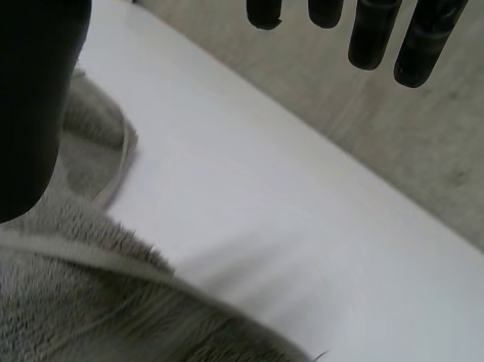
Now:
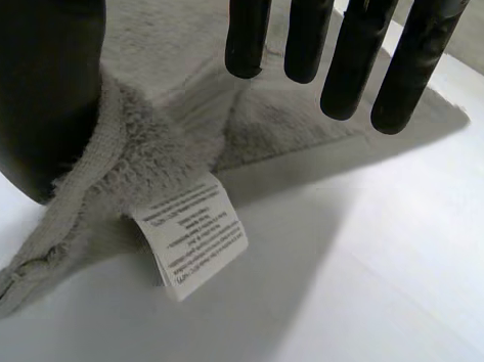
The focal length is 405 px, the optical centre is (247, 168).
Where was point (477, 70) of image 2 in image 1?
out of view
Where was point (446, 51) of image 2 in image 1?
out of view
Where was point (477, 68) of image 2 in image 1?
out of view
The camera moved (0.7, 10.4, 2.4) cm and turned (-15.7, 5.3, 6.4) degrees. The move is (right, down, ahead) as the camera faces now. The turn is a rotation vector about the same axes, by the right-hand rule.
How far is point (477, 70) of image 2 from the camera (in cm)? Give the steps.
Match in image 1: out of view, so can't triangulate
Depth: about 60.4 cm
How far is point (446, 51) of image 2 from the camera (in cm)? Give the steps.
Match in image 1: out of view, so can't triangulate
Depth: about 61.2 cm
